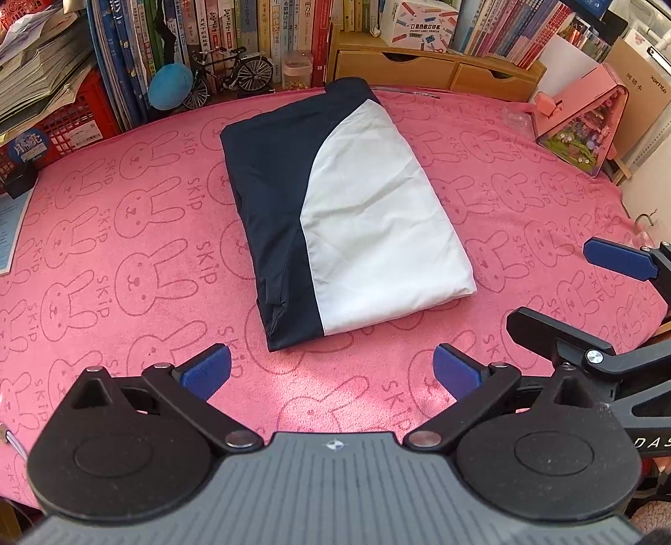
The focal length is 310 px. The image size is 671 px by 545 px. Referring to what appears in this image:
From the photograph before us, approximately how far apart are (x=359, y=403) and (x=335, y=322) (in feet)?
0.277

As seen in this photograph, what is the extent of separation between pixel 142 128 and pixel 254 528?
1.784 feet

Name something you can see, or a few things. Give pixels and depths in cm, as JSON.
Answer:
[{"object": "pink worktop", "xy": [125, 251], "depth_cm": 31.7}]

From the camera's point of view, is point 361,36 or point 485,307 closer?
point 485,307

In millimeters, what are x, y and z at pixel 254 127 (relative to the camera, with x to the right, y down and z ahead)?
(-93, -170, 335)

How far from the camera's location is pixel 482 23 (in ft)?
1.295

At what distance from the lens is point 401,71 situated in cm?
47.0

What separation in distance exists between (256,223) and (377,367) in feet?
0.612

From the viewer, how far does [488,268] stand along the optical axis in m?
0.368

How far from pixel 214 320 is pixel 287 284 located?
8.7cm

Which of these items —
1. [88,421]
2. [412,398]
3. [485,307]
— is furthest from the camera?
[485,307]

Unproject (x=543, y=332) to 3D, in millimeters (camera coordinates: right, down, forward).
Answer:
(89, 25, 110)

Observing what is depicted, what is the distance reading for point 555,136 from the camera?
0.480m

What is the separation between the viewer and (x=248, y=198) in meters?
0.309

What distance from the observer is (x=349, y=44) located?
41.4 cm

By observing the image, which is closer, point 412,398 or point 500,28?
point 412,398

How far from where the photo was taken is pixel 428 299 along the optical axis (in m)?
0.305

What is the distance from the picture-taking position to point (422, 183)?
13.93 inches
